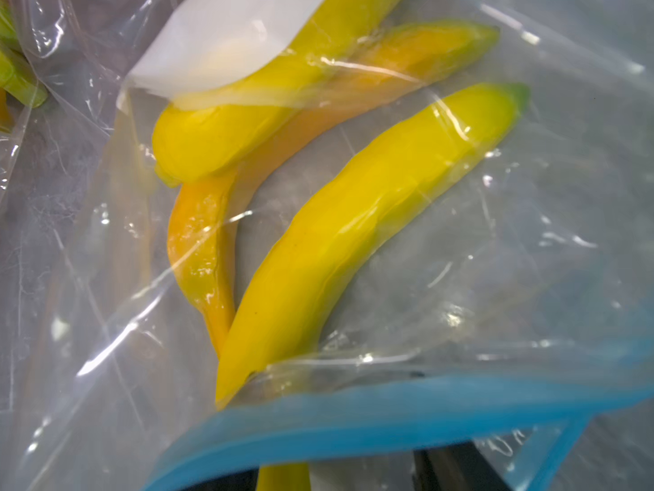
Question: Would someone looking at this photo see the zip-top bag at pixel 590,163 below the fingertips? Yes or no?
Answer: no

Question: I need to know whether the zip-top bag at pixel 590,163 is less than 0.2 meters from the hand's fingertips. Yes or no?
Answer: yes

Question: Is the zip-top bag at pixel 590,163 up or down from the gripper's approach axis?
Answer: up

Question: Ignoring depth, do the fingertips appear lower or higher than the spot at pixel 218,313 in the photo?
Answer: lower

